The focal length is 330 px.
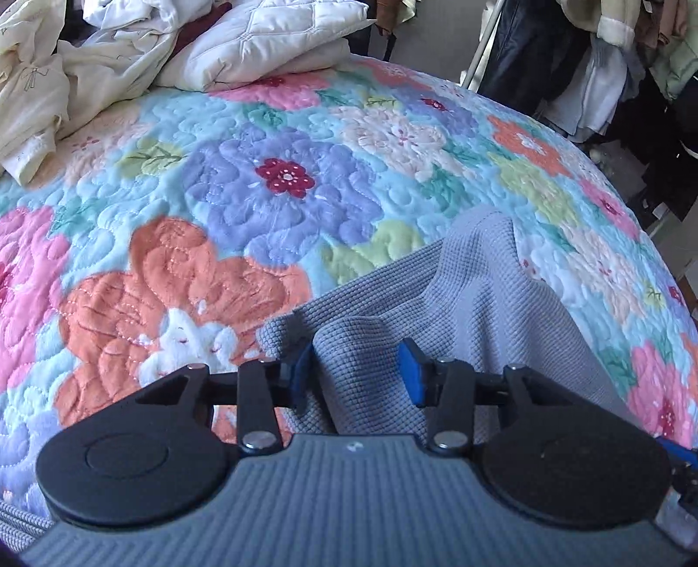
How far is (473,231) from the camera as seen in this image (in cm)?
18.4

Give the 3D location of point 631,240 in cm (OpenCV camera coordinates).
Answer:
(43.3, -4.4, 36.6)

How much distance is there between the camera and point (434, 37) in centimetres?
90.7

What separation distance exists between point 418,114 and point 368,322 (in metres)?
0.352

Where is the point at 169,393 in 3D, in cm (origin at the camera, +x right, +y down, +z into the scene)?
(-5.3, 3.6, 7.8)

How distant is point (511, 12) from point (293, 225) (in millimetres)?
986

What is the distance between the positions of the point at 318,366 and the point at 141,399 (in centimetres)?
8.0

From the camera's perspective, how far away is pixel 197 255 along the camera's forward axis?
17.8 centimetres

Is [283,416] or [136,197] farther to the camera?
[136,197]

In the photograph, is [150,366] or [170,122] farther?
[170,122]

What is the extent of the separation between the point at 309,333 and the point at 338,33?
1.340 ft

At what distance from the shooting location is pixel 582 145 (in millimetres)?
992

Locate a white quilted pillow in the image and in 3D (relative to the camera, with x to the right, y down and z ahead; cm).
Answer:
(270, 39), at (-10.0, -28.0, 31.7)

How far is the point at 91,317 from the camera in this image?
132 mm

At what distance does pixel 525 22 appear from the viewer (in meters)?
0.636

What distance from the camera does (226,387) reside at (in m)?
0.089

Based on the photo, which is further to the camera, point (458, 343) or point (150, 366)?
point (458, 343)

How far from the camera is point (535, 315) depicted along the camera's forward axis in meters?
0.144

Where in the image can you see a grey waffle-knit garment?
(480, 305)

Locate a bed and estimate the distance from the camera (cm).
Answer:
[305,144], 28.0 cm
